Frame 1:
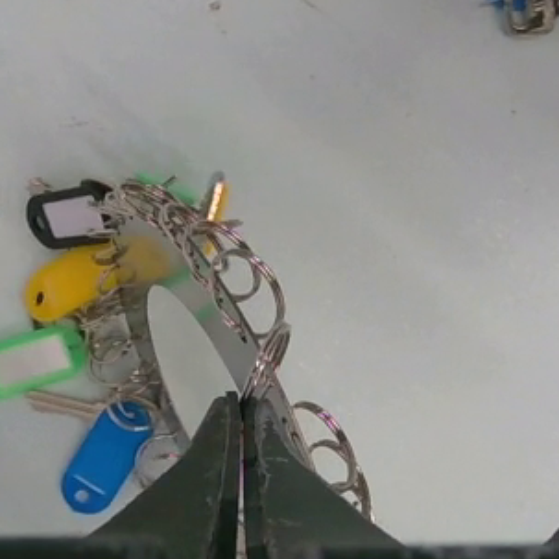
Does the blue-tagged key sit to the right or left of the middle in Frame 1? left
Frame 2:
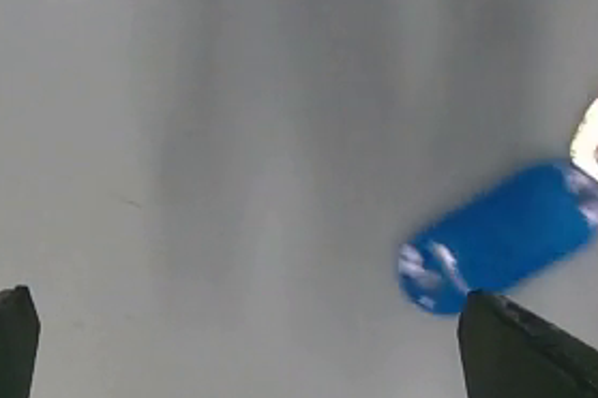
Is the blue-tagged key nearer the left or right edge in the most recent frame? right
